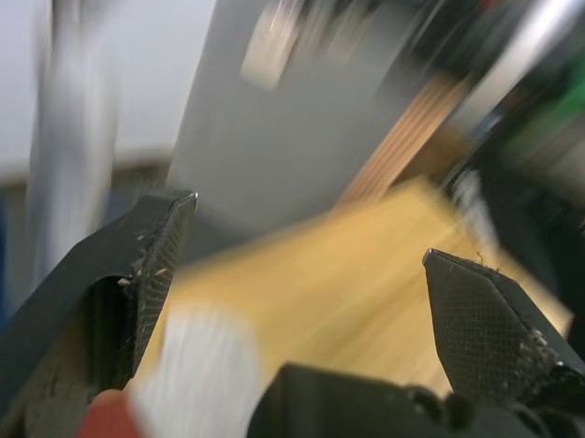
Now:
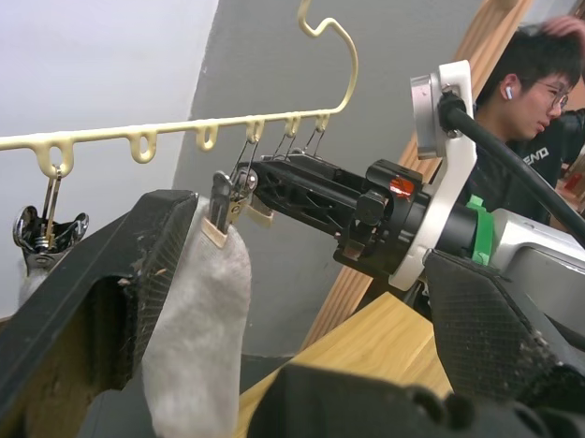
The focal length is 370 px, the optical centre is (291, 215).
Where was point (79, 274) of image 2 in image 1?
on the gripper
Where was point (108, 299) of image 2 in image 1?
on the gripper
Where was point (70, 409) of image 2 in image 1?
on the gripper
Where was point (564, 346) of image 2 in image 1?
on the gripper
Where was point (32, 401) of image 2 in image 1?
on the gripper
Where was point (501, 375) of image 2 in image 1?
on the gripper
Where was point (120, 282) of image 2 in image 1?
on the gripper
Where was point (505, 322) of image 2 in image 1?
on the gripper
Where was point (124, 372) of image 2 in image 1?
on the gripper
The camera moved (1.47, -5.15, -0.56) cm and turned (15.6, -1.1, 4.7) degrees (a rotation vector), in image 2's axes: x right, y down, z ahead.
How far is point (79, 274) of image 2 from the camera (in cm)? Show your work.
Match in image 1: it moves with the camera, so can't triangulate
Depth ≈ 6.1 cm
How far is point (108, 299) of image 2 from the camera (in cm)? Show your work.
Match in image 1: it moves with the camera, so can't triangulate
Depth ≈ 6.3 cm
